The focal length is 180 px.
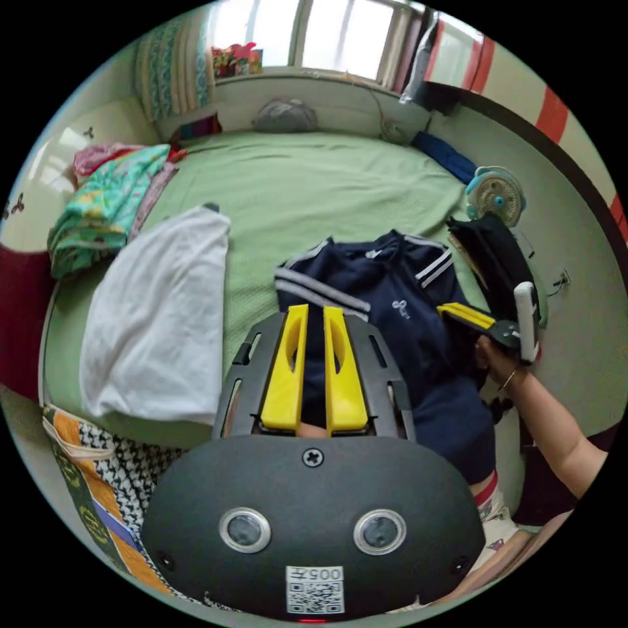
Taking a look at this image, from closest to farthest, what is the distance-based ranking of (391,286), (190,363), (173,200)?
1. (190,363)
2. (391,286)
3. (173,200)

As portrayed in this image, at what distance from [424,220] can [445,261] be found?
0.204m

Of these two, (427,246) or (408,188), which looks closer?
(427,246)

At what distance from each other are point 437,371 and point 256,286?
1.290ft

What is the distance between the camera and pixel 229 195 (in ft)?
1.464

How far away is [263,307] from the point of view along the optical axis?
0.319 m

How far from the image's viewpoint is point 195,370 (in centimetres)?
24.2

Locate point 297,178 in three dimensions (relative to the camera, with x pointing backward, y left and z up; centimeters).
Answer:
(-51.2, 6.9, 46.7)

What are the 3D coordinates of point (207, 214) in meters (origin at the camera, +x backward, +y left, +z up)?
(-0.304, 0.229, 0.213)

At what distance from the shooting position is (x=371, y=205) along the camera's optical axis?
48.7 centimetres

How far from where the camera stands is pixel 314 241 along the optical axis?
0.391 meters

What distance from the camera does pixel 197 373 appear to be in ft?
0.792

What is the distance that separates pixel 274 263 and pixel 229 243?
0.122 metres

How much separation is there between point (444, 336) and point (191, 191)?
34.21 inches

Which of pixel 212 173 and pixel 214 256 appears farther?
pixel 212 173

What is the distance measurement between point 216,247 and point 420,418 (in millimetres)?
490

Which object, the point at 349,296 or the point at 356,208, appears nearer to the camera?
the point at 349,296

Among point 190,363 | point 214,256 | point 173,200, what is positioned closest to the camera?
point 190,363

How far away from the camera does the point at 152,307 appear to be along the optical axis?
0.237 metres

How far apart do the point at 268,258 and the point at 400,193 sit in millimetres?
562

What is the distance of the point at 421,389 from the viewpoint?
305 millimetres

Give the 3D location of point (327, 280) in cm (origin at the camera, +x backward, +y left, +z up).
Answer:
(-34.4, -1.8, 6.9)

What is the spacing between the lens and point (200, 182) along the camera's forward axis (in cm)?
49.1
